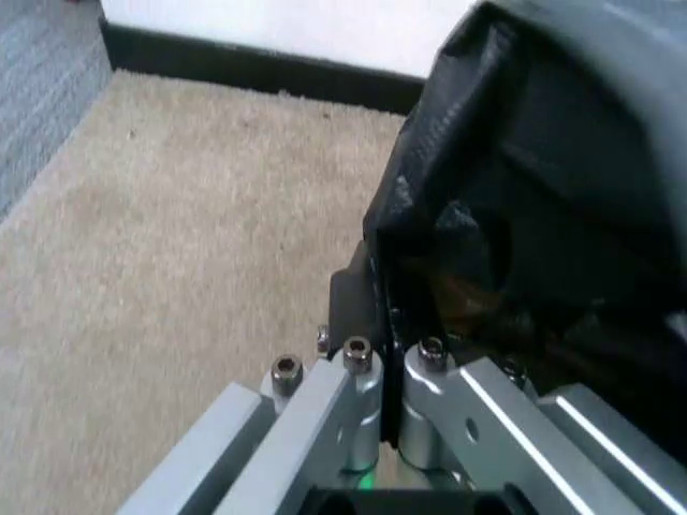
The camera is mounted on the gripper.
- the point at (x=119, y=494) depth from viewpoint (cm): 26
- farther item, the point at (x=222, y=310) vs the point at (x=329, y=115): point at (x=329, y=115)
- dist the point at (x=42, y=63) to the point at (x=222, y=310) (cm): 46
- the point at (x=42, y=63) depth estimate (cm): 53
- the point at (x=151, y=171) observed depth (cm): 44
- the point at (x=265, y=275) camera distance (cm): 37
